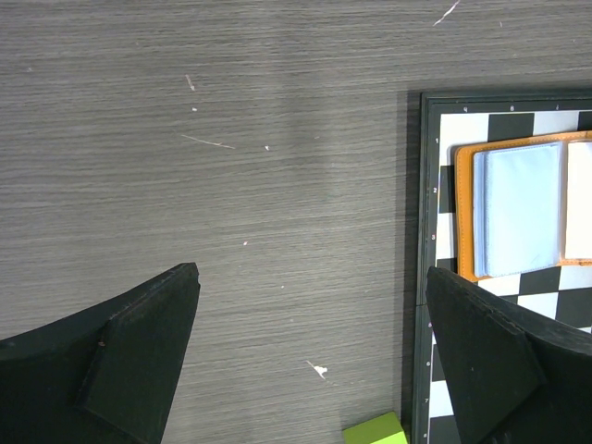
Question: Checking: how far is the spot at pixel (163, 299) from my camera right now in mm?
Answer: Roughly 118 millimetres from the viewpoint.

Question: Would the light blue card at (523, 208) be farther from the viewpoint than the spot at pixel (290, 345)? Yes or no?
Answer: No.

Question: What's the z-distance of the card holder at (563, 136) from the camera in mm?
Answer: Approximately 281 millimetres.

